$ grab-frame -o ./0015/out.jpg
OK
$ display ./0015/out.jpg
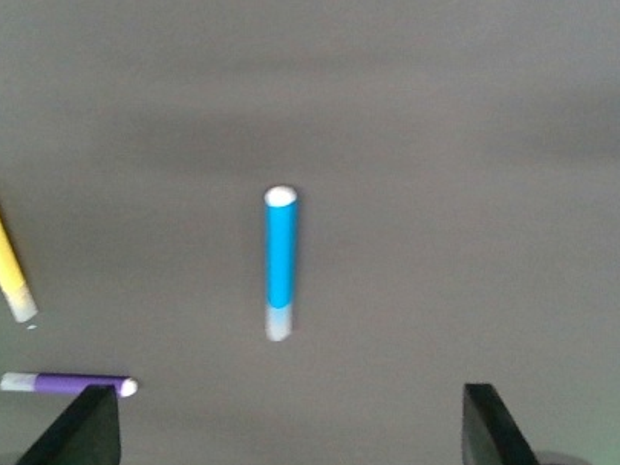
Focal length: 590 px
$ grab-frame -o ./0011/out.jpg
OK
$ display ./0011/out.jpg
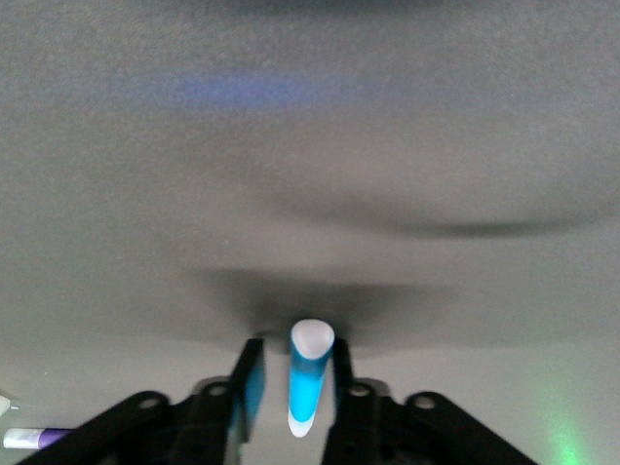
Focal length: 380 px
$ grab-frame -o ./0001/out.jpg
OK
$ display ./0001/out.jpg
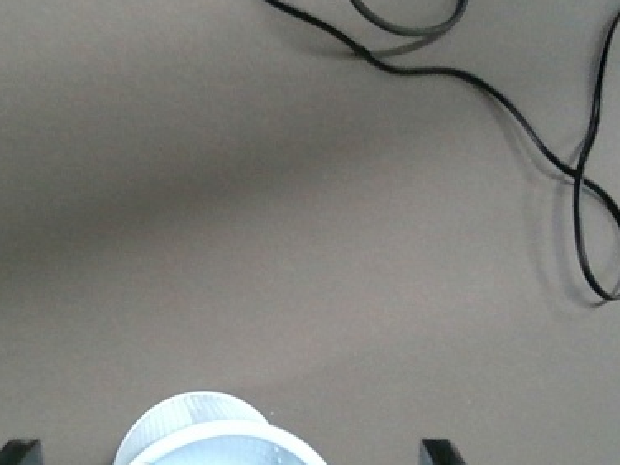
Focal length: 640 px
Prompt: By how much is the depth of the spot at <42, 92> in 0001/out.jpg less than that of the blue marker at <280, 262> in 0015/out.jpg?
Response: 76 millimetres

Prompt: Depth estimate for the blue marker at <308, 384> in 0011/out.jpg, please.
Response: 151 millimetres

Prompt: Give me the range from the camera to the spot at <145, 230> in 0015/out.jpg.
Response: 396 millimetres

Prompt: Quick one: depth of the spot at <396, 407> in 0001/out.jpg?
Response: 333 millimetres

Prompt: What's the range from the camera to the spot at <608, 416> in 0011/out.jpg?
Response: 204 millimetres

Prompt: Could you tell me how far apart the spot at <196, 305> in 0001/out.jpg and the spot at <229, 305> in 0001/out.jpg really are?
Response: 16 millimetres

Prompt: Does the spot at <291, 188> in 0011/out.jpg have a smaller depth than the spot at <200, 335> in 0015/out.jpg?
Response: Yes

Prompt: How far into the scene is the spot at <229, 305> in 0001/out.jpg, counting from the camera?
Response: 316 millimetres

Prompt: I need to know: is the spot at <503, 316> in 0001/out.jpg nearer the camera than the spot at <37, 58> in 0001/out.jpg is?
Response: No

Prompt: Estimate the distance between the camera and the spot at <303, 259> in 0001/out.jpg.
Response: 330 millimetres

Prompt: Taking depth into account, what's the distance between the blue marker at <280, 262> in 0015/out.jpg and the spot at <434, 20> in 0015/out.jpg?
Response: 177 millimetres

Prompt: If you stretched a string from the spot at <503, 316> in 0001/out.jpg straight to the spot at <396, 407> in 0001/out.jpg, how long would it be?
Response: 79 millimetres

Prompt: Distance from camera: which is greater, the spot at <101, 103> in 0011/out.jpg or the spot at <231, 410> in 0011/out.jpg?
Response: The spot at <231, 410> in 0011/out.jpg

